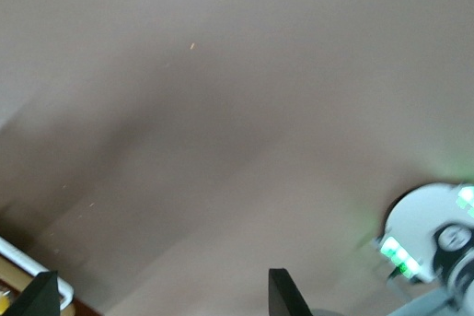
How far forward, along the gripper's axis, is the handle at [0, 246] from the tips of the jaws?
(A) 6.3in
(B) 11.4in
B
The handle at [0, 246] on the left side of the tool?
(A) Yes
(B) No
A
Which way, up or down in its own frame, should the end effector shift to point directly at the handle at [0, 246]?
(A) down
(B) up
A
